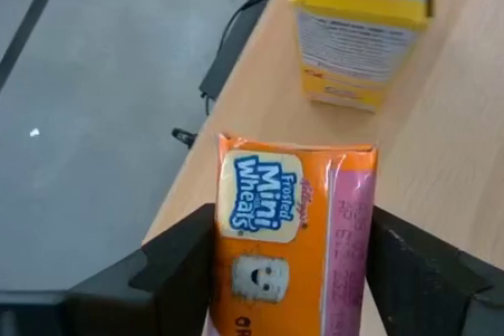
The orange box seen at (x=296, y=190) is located 1.1 in from the end effector's fingertips.
